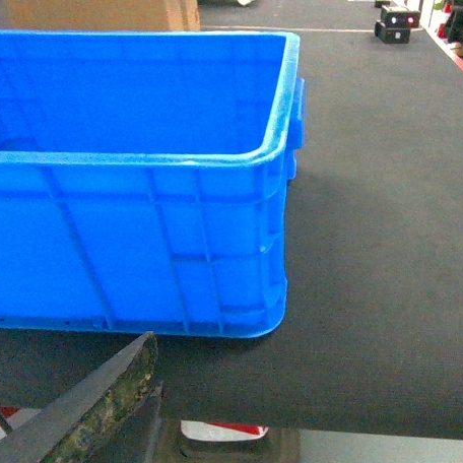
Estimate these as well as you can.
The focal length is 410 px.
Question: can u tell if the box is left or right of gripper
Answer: For the box, it's left.

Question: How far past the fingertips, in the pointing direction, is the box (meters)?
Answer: Around 0.151 m forward.

